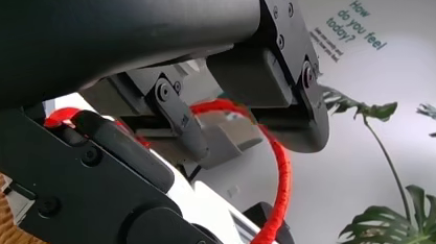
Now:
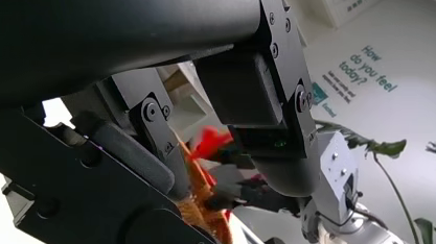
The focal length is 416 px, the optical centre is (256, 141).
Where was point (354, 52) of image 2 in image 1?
[342, 8]
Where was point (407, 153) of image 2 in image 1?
[397, 116]
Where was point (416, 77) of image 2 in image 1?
[406, 34]
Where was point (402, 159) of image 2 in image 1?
[392, 121]
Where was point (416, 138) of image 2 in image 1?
[406, 99]
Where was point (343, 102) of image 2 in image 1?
[330, 61]
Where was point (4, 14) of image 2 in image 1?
on the gripper
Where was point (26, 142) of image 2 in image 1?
on the gripper
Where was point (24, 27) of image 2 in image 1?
on the gripper
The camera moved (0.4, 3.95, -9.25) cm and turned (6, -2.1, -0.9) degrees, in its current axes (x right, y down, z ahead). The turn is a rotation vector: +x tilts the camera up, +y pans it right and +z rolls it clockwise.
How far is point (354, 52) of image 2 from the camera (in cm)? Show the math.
Match in image 1: (342, 8)
Lens distortion: small
Without the rotation = (342, 8) rotated by (-6, 2.1, 0.9) degrees = (357, 55)
Shift in x = 357 − 354 = 3 px, too small to triangulate
Depth by eye ≈ 384.5 cm
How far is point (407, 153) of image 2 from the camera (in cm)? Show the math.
Match in image 1: (397, 116)
Lens distortion: small
Without the rotation = (397, 116) rotated by (-6, 2.1, 0.9) degrees = (414, 162)
Shift in y = 162 − 153 = 9 px, too small to triangulate
Depth by eye ≈ 297.6 cm
